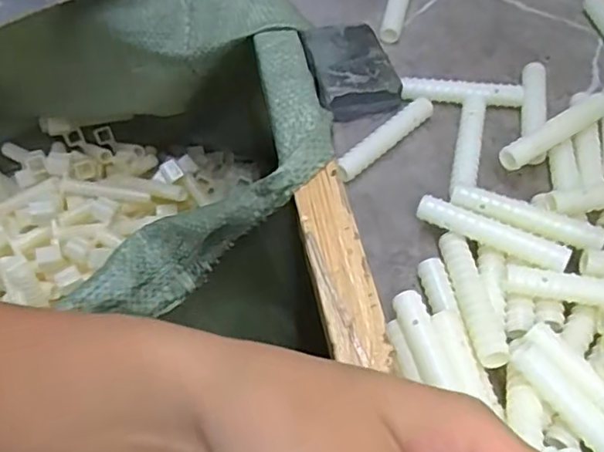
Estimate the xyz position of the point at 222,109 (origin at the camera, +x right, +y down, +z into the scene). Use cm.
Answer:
(-10.2, -14.9, 75.4)

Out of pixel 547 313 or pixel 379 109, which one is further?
pixel 379 109

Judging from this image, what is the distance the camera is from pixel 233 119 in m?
0.762

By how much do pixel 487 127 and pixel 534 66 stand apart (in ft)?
0.189

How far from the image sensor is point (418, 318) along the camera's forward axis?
0.906 ft

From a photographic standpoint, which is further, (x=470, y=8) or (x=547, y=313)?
(x=470, y=8)

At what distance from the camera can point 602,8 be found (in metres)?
0.429

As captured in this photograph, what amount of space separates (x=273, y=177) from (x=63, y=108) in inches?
13.83

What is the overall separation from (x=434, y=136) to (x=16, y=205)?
41.0cm

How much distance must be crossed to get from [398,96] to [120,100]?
0.946 ft

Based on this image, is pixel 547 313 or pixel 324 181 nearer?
pixel 547 313

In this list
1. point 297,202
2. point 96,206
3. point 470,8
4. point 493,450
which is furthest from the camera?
point 96,206

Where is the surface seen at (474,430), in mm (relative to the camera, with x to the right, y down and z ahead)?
(47, 56, 161)

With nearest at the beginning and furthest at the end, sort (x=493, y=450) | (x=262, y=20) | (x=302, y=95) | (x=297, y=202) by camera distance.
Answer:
(x=493, y=450)
(x=297, y=202)
(x=302, y=95)
(x=262, y=20)

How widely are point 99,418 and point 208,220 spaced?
0.590 feet

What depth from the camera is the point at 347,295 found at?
0.288 meters

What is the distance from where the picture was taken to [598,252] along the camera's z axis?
0.297 meters

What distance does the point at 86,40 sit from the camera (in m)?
0.470

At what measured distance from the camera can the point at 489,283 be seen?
0.309 meters

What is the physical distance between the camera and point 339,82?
37.5cm

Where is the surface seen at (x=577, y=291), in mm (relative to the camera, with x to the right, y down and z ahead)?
(134, 32, 286)

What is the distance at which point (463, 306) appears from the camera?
0.290 meters

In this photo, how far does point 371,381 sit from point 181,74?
0.344m
